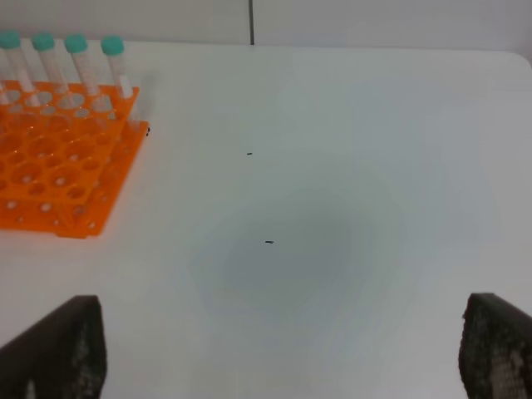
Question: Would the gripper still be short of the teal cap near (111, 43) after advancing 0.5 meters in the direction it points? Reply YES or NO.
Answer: NO

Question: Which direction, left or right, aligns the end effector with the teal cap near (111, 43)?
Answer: Left

